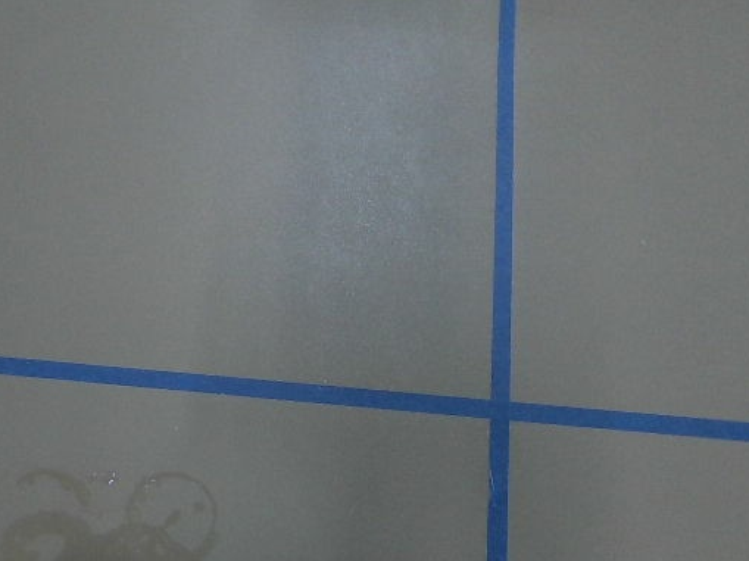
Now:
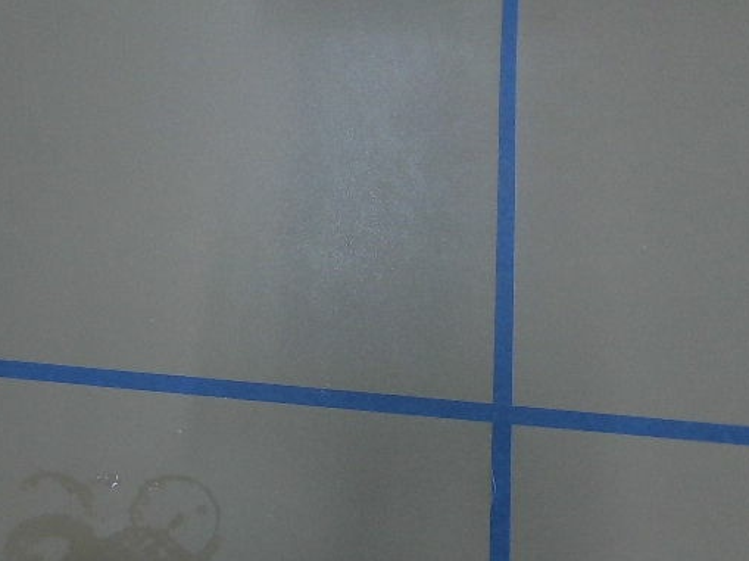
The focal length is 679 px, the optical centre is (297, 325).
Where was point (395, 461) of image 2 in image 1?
[392, 458]
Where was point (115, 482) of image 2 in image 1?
[112, 479]
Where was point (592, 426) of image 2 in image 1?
[590, 422]
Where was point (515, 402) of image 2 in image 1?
[513, 398]
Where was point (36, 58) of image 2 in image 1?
[31, 53]
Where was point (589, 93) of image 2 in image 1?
[588, 87]
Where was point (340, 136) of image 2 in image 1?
[337, 130]
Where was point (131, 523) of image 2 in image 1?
[128, 520]
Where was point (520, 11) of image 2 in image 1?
[518, 4]
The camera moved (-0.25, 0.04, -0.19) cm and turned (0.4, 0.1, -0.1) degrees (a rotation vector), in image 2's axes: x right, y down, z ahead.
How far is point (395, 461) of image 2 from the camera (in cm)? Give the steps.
Match in image 1: (392, 458)
Lens distortion: small
Without the rotation = (392, 458) rotated by (-0.4, -0.1, 0.1) degrees = (391, 463)
Shift in x = 391 − 395 = -4 px, too small to triangulate
Depth ≈ 35.2 cm
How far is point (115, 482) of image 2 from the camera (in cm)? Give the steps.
Match in image 1: (112, 479)
Lens distortion: small
Without the rotation = (112, 479) rotated by (-0.4, -0.1, 0.1) degrees = (110, 484)
Shift in x = 110 − 115 = -5 px, too small to triangulate
Depth ≈ 35.5 cm
